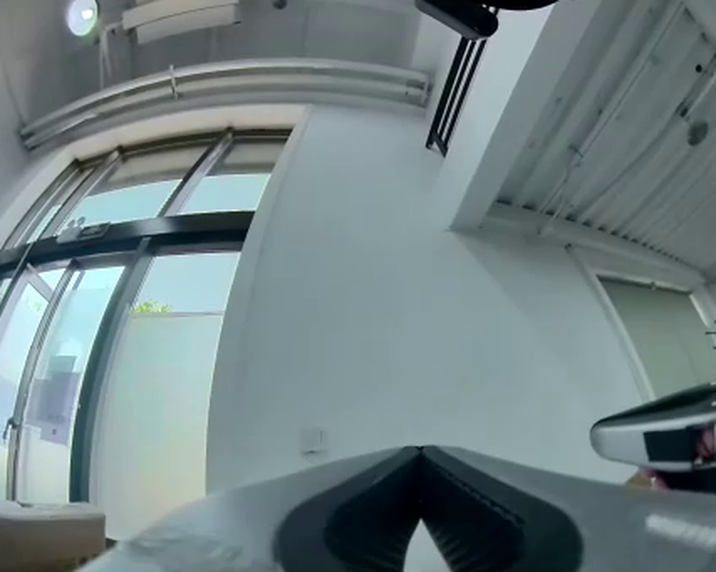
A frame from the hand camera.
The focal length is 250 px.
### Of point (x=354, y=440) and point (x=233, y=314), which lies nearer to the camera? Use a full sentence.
Between point (x=233, y=314) and point (x=354, y=440), the nearer to the camera turns out to be point (x=354, y=440).

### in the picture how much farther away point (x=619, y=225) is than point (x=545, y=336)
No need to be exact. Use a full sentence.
Point (x=619, y=225) is more remote from the camera than point (x=545, y=336) by 517 millimetres.

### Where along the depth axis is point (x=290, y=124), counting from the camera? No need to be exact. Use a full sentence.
In this image, the depth of point (x=290, y=124) is roughly 2900 millimetres.

